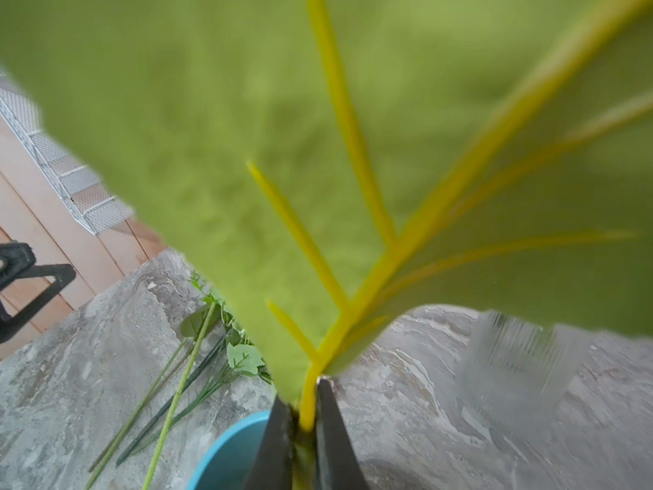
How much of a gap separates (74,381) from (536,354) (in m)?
0.599

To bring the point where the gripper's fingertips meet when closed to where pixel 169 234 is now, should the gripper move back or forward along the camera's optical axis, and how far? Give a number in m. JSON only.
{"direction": "back", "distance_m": 0.043}

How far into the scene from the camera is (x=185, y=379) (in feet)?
1.192

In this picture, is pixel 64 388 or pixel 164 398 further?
pixel 64 388

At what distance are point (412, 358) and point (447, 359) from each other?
41 millimetres

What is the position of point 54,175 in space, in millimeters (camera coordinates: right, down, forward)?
(-508, -122, 458)

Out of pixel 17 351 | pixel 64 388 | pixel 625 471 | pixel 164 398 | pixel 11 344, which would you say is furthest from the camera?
pixel 11 344

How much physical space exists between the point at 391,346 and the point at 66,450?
0.438 meters

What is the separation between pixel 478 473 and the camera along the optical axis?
273mm

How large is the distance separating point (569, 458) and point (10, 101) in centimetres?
83.4

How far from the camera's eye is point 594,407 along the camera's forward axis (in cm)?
30.8

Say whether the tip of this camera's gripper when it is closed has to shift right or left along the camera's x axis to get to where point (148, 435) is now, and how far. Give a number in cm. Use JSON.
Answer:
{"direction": "left", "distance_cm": 21.3}

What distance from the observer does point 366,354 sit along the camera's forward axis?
0.376 meters

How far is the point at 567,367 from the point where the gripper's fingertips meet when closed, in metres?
0.245

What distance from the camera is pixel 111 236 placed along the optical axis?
604 millimetres

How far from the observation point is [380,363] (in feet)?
1.195

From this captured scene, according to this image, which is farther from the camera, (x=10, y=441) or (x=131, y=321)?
(x=131, y=321)

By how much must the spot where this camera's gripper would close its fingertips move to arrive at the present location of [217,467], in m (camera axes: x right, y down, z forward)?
(-0.037, 0.041, 0.020)

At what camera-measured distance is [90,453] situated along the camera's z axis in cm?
31.5

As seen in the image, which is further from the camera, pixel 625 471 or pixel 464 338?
pixel 464 338

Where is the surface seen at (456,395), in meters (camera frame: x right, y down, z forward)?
(0.145, 0.159, 0.327)

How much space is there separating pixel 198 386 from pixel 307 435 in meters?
0.361

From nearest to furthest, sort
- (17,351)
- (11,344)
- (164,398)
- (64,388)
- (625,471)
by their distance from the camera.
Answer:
1. (625,471)
2. (164,398)
3. (64,388)
4. (17,351)
5. (11,344)

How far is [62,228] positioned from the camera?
0.526 meters

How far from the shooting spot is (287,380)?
6.9 centimetres

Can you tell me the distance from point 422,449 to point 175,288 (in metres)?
0.487

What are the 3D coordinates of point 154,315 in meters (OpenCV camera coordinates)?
(-0.323, 0.124, 0.483)
